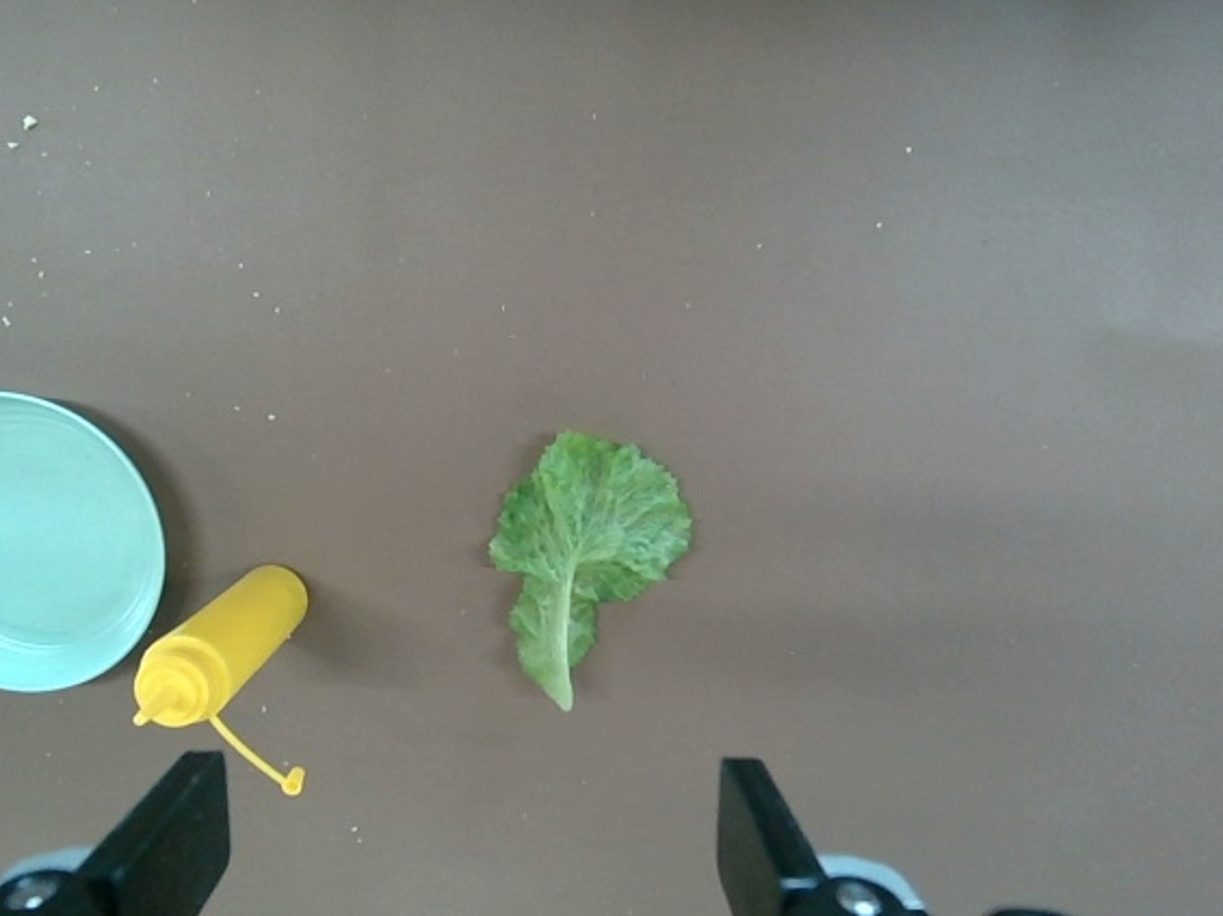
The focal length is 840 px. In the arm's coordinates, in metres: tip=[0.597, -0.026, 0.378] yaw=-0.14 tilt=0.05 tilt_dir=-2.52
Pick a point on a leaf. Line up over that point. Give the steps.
Leaf: at (596, 527)
Where the gripper would land: (535, 476)
Gap right in the image ~ 0.038 m
Gap up in the image ~ -0.030 m
Image right, in the arm's axes = (cos(yaw), sin(yaw)) = (cos(-0.14), sin(-0.14)) = (0.990, -0.140)
Image up, in the arm's axes = (-sin(yaw), cos(yaw)) = (0.140, 0.990)
Move = gap right * image right + gap up * image up = 0.038 * (0.990, -0.140) + (-0.030) * (0.140, 0.990) = (0.033, -0.035) m
Target = tip + move = (0.597, -0.026) + (0.033, -0.035) = (0.630, -0.061) m
Distance to move = sqrt(0.033**2 + (-0.035)**2) = 0.048 m
Lined up before moving (within 0.02 m)? 0.048 >= 0.02, so no
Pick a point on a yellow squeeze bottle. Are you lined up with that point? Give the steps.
Yellow squeeze bottle: at (200, 663)
Where the gripper would land: (535, 476)
Gap right in the image ~ -0.162 m
Gap up in the image ~ -0.069 m
Image right, in the arm's axes = (cos(yaw), sin(yaw)) = (cos(-0.14), sin(-0.14)) = (0.990, -0.140)
Image up, in the arm's axes = (-sin(yaw), cos(yaw)) = (0.140, 0.990)
Move = gap right * image right + gap up * image up = -0.162 * (0.990, -0.140) + (-0.069) * (0.140, 0.990) = (-0.170, -0.046) m
Target = tip + move = (0.597, -0.026) + (-0.170, -0.046) = (0.427, -0.072) m
Distance to move = sqrt((-0.170)**2 + (-0.046)**2) = 0.176 m
Lined up (within 0.02 m)? 0.176 >= 0.02, so no
